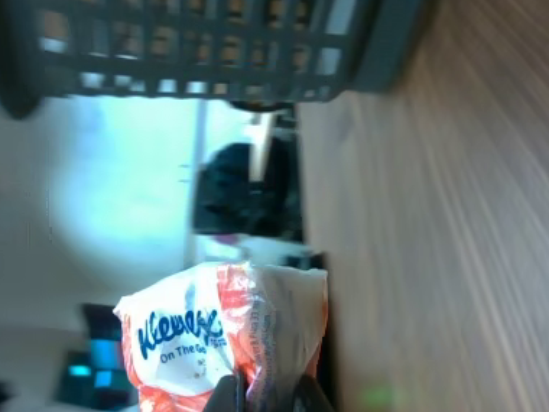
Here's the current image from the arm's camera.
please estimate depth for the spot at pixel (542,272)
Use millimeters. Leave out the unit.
172

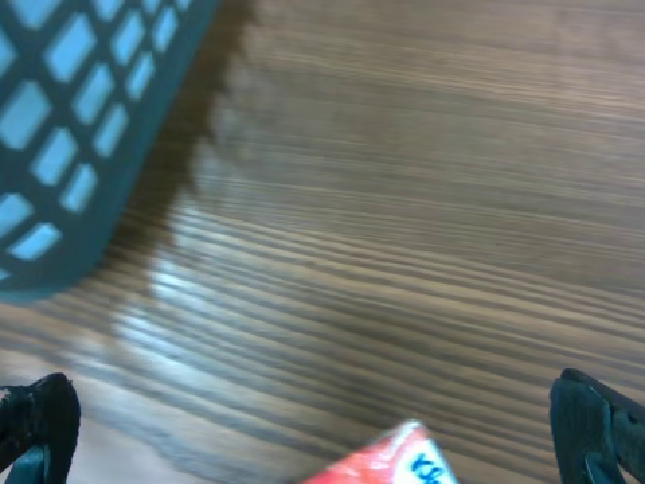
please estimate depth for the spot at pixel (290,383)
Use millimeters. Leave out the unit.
200

